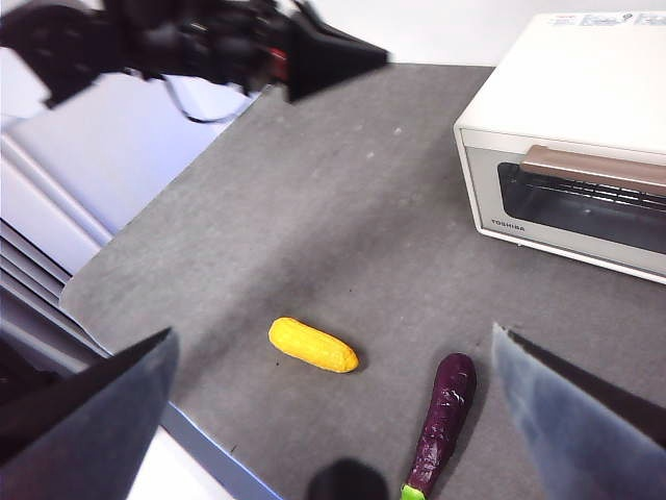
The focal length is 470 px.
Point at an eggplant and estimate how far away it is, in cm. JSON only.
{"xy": [444, 411], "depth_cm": 46.8}
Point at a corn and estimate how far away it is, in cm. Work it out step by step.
Location: (312, 346)
Endpoints: (307, 362), (321, 331)
Size in the image = sqrt((321 - 307)**2 + (362 - 331)**2) = 34 px
Real size ~ 4.1 cm
Distance = focal length * real size / size in the image = 470 * 4.1 / 34 = 56.7 cm
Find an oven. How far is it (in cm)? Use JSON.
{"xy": [567, 135], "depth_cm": 41.7}
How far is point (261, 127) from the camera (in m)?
1.017
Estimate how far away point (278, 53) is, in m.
0.328
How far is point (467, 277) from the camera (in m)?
0.601
